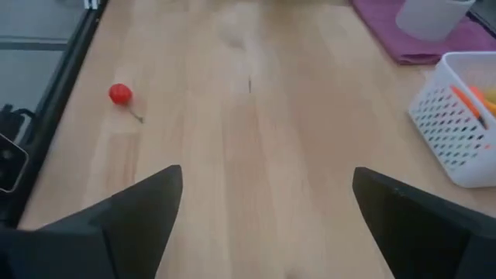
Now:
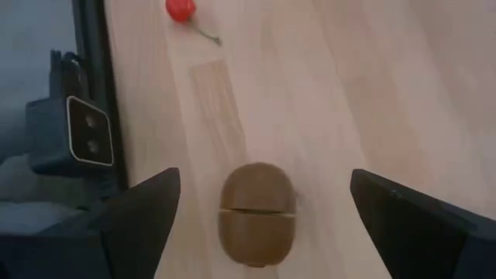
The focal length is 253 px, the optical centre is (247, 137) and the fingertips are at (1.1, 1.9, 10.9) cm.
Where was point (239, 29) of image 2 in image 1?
[161, 114]
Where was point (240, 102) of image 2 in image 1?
[142, 166]
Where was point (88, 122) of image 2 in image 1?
[5, 155]
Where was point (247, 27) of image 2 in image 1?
[167, 114]
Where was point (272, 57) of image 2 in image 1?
[178, 139]
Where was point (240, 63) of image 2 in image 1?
[152, 137]
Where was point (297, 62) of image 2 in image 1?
[195, 144]
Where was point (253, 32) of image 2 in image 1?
[170, 118]
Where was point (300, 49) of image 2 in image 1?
[200, 136]
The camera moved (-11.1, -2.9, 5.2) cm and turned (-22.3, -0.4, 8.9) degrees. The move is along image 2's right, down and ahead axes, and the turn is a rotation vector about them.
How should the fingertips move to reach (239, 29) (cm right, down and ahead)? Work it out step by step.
In image 1: (161, 114)
Lens distortion: small
Without the rotation = (161, 114) rotated by (22.3, 0.4, -8.9) degrees = (143, 22)
Parallax in x = 143 - 239 = -96 px
Pixels from centre = 143 - 247 = -104 px
Depth = (focal length · move right - pixels from centre · move ahead) / parallax = (253 · (-11.1) - (-104) · 5.2) / (-96) = (-2808.3 - (-540.8)) / (-96) = -2267.5 / (-96) = 23.6 cm
Right of the camera = (x - centre x) · depth / focal length = (239 - 247) · 23.6 / 253 = -0.7 cm
Down from the camera = (y - centre y) · depth / focal length = (29 - 137) · 23.6 / 253 = -10.1 cm
Offset = (right, down, depth) - fingertips = (-0.7, -10.1, 23.6) - (1.1, 1.9, 10.9) = (-1.8, -12.0, 12.7) cm
Is that point where the fingertips would close? no
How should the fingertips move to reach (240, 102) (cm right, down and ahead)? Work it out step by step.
In image 1: (142, 166)
Lens distortion: small
Without the rotation = (142, 166) rotated by (22.3, 0.4, -8.9) degrees = (140, 83)
Parallax in x = 140 - 240 = -100 px
Pixels from centre = 140 - 247 = -107 px
Depth = (focal length · move right - pixels from centre · move ahead) / parallax = (253 · (-11.1) - (-107) · 5.2) / (-100) = (-2808.3 - (-556.4)) / (-100) = -2251.9 / (-100) = 22.5 cm
Right of the camera = (x - centre x) · depth / focal length = (240 - 247) · 22.5 / 253 = -0.6 cm
Down from the camera = (y - centre y) · depth / focal length = (102 - 137) · 22.5 / 253 = -3.1 cm
Offset = (right, down, depth) - fingertips = (-0.6, -3.1, 22.5) - (1.1, 1.9, 10.9) = (-1.7, -5.0, 11.6) cm
Is that point where the fingertips would close? no
